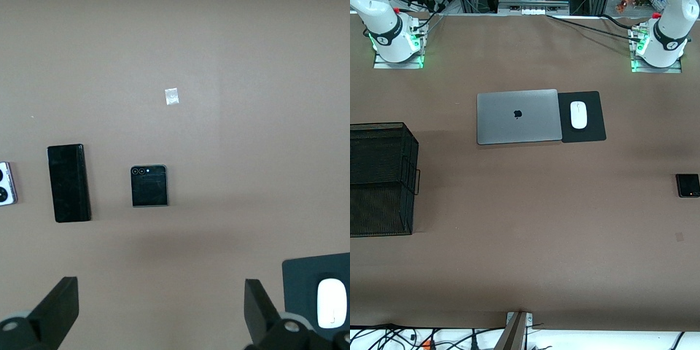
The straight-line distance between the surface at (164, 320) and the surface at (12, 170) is 45.1 centimetres.
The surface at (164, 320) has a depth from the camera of 61.2 centimetres.
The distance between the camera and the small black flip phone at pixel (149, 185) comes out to 57.5 centimetres.
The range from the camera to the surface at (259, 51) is 53.7 centimetres.
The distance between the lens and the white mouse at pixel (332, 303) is 58.3 centimetres.
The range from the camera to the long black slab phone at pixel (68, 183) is 57.4 centimetres.
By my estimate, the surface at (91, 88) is 55.5 centimetres from the camera.
